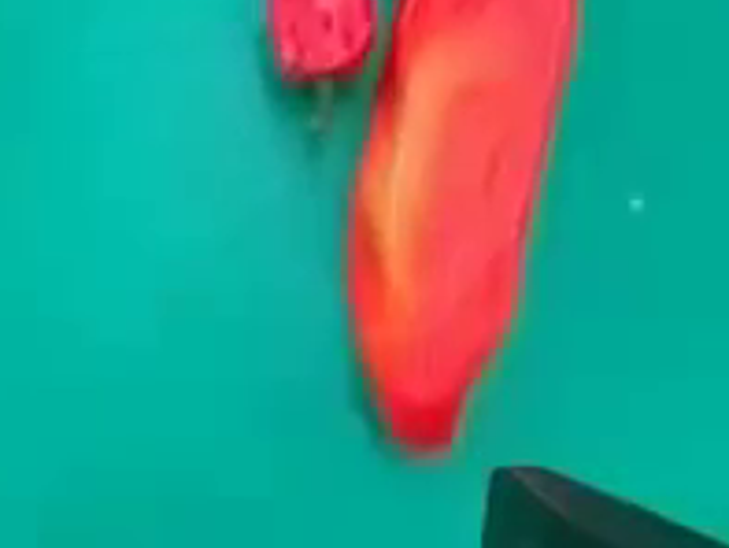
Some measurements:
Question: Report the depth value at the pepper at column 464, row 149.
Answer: About 27.9 cm

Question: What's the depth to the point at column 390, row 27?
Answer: About 31.5 cm

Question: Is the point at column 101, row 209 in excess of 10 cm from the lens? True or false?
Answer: True

